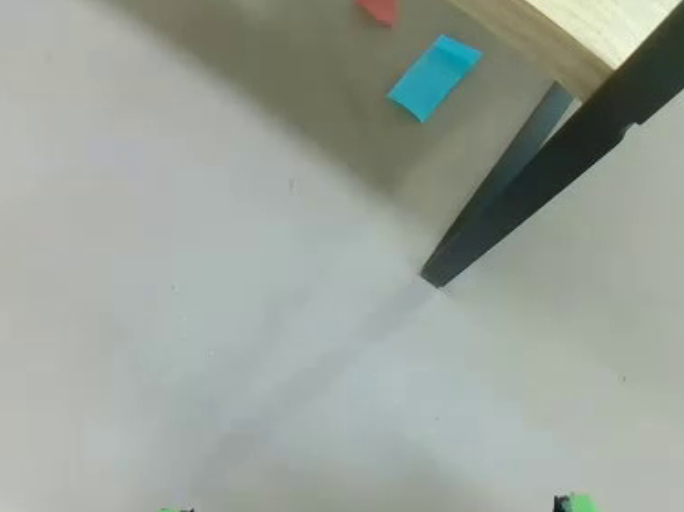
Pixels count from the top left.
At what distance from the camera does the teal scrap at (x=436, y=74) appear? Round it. Its depth is about 29 centimetres.
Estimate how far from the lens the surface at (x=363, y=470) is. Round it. Somewhere near 25 centimetres.
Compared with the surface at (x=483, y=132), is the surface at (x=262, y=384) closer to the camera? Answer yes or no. yes
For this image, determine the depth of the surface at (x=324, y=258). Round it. It's about 27 centimetres away.
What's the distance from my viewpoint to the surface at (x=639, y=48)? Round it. Roughly 11 centimetres from the viewpoint.
